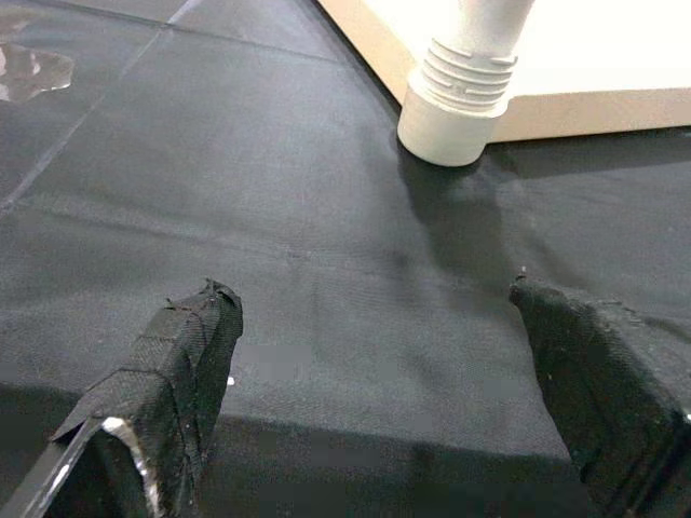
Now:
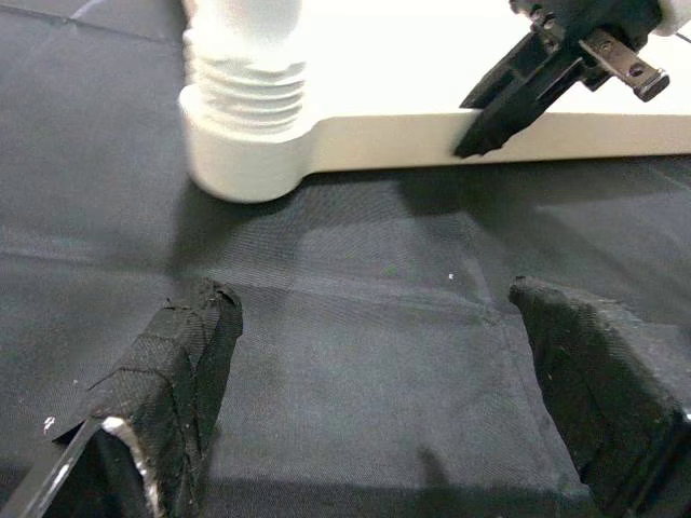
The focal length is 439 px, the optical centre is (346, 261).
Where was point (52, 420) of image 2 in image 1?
hidden
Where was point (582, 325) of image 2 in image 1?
on the gripper
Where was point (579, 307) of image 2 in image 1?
on the gripper
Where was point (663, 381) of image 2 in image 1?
on the gripper
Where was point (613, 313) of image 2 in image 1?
on the gripper
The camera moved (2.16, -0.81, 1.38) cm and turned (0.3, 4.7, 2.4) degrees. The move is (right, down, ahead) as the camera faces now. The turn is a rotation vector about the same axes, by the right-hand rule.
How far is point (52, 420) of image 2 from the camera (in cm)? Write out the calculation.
Same point in image 1: hidden, so can't triangulate
Depth ≈ 13.1 cm
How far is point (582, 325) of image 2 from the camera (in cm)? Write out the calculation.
Same point in image 1: it moves with the camera, so can't triangulate
Depth ≈ 7.9 cm
